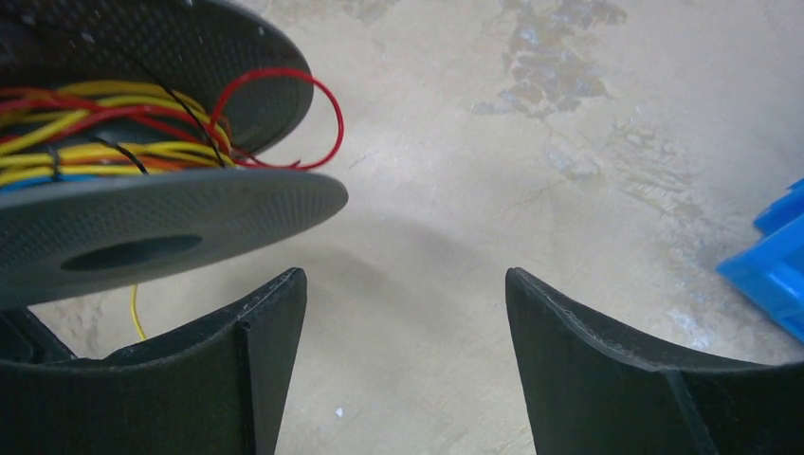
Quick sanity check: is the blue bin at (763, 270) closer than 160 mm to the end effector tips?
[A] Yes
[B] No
B
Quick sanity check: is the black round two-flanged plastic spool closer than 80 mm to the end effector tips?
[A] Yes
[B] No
B
